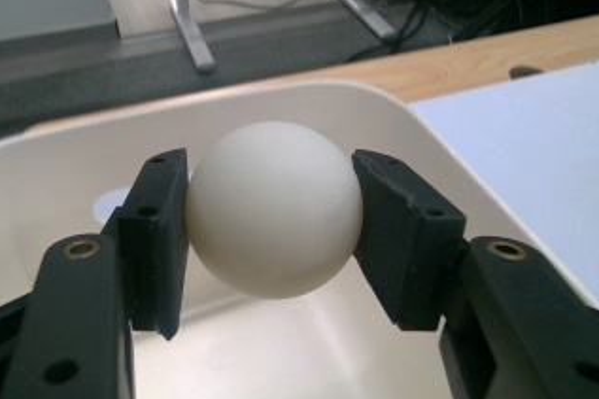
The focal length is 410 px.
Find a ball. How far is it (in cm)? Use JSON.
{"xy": [274, 208], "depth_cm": 9.4}
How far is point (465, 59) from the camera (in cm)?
48.5
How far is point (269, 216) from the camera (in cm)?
9.4
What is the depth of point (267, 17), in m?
1.797
